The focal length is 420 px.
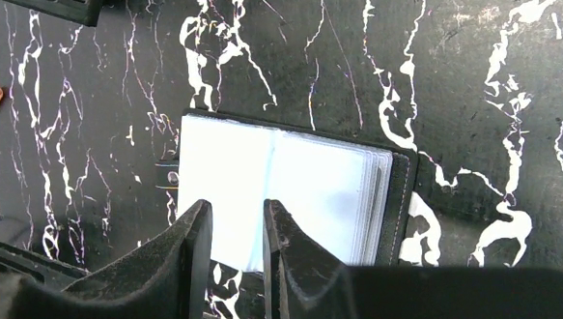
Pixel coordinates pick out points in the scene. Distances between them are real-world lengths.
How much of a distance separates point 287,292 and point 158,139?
25.1cm

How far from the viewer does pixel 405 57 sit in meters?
0.218

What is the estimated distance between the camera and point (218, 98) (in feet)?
0.912

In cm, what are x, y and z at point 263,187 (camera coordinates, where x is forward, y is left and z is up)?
(25.5, 1.1, -1.7)

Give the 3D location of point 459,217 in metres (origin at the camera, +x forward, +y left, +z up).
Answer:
(0.216, -0.089, -0.029)

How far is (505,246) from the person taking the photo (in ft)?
0.681

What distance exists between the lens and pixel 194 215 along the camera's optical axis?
0.127 meters

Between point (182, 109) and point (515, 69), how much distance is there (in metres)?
0.204

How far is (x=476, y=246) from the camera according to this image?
21.4cm

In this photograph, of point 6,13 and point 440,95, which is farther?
point 6,13

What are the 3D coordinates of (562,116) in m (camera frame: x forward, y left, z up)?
(0.189, -0.123, 0.019)

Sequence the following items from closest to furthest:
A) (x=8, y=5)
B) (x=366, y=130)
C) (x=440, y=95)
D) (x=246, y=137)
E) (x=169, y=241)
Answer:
(x=169, y=241) < (x=440, y=95) < (x=366, y=130) < (x=246, y=137) < (x=8, y=5)

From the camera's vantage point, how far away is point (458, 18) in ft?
0.666

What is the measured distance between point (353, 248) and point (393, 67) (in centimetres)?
9.9

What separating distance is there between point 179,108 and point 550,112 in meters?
0.220

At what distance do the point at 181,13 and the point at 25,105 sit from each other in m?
0.218

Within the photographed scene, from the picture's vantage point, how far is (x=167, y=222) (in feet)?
1.048

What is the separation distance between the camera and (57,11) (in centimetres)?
27.7

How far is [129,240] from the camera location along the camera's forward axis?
13.54 inches

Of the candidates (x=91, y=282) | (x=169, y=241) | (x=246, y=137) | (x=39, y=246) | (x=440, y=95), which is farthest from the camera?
(x=39, y=246)

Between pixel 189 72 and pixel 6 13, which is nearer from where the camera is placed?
pixel 189 72

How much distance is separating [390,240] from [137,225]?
206 millimetres

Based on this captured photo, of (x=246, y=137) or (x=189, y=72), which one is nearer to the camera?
(x=246, y=137)
